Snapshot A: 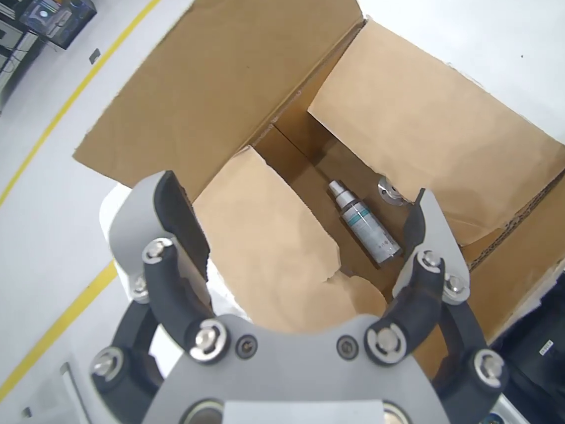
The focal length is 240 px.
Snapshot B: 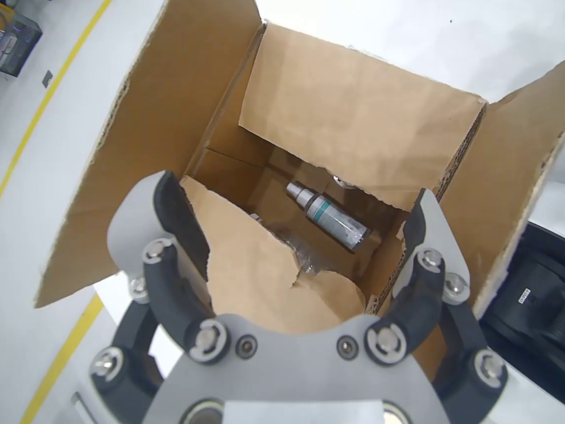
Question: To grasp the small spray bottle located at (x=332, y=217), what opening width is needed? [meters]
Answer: The small spray bottle located at (x=332, y=217) has a width of 0.039 metres.

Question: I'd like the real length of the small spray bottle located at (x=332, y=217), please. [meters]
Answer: In the real world, the longest dimension of the small spray bottle located at (x=332, y=217) is about 0.136 metres.

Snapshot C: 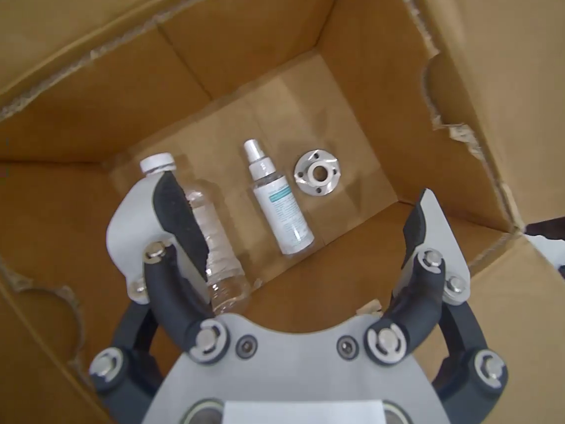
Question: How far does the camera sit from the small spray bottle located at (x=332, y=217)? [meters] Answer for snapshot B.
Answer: The camera sees the small spray bottle located at (x=332, y=217) at a depth of 0.335 metres.

